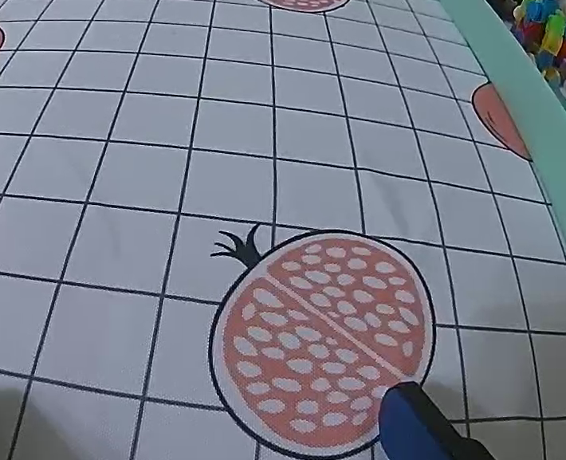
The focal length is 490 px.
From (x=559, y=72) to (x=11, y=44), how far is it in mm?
287

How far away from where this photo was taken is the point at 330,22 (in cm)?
24.0

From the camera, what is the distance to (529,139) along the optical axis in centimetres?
20.0

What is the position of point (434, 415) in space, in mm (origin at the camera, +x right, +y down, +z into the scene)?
(34, 39, 97)

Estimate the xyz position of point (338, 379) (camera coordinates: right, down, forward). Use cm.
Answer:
(1.5, 3.8, 12.3)

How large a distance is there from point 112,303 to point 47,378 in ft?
0.09

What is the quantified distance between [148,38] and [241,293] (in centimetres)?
13.6

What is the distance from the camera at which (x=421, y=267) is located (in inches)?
5.95

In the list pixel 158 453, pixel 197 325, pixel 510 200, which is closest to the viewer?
pixel 158 453

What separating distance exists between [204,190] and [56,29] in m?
0.13

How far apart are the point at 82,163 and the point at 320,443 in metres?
0.11

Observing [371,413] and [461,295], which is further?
[461,295]

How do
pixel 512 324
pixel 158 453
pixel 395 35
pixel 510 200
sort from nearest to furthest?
pixel 158 453
pixel 512 324
pixel 510 200
pixel 395 35

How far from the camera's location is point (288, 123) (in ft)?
0.60

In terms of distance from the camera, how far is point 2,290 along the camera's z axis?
0.12m

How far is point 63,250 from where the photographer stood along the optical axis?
131 mm

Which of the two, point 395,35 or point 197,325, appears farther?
point 395,35

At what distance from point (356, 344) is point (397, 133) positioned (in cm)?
9.5

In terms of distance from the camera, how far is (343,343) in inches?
5.12

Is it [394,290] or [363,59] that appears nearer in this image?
[394,290]

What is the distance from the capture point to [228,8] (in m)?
0.23

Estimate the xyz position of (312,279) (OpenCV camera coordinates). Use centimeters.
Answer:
(0.9, 1.4, 14.1)

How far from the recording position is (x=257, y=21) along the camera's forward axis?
228 millimetres
